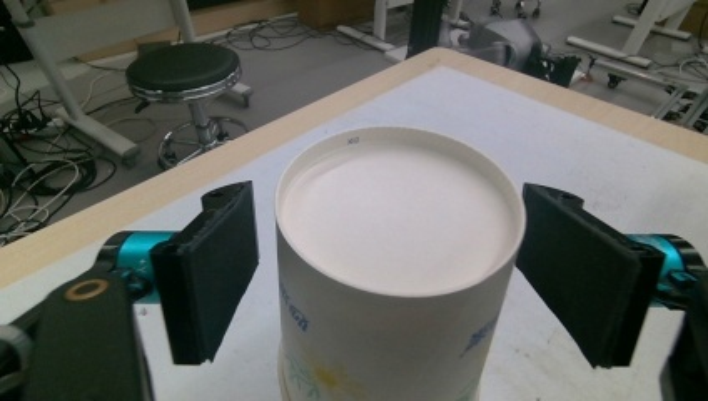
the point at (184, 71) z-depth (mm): 991
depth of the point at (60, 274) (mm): 275
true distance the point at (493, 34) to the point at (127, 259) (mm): 2018
